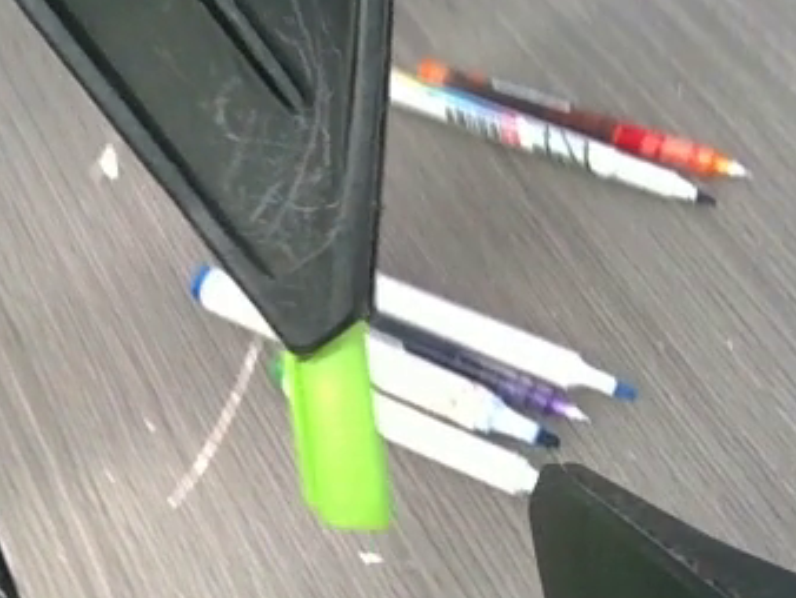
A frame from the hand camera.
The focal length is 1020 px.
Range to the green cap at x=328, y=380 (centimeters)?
around 15.6 cm
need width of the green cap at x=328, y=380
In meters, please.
around 0.012 m
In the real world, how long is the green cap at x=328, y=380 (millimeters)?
around 28 mm
